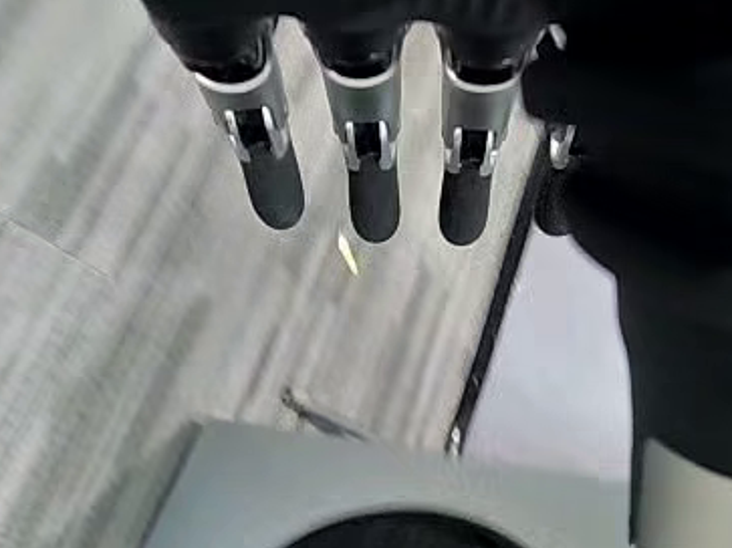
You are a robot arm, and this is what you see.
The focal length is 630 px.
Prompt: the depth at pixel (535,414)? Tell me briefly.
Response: It's about 1088mm away.

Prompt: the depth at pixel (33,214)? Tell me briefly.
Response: It's about 704mm away.

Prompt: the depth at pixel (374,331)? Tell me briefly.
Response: It's about 1034mm away.

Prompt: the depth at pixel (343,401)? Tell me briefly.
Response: It's about 974mm away.

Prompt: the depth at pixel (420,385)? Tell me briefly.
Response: It's about 1102mm away.

